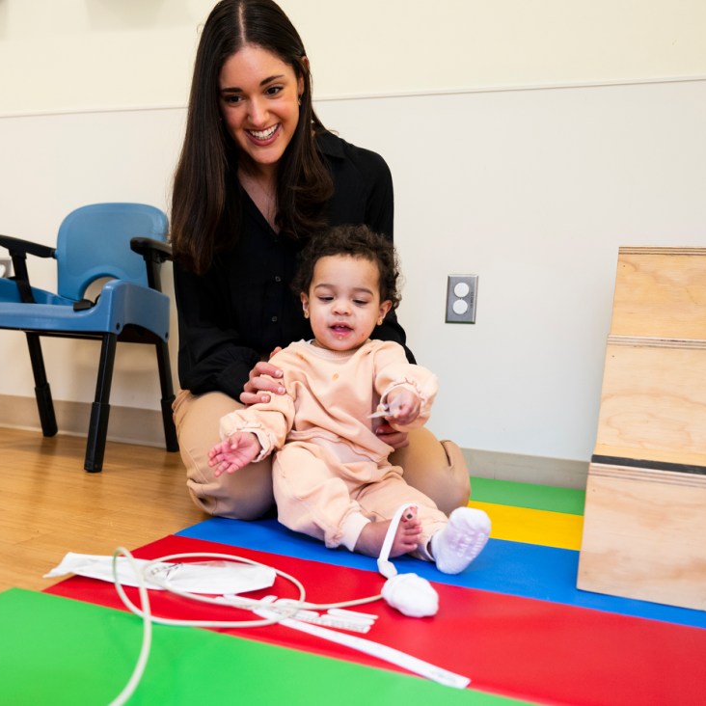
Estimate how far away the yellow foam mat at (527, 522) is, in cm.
141.3
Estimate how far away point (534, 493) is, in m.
1.665
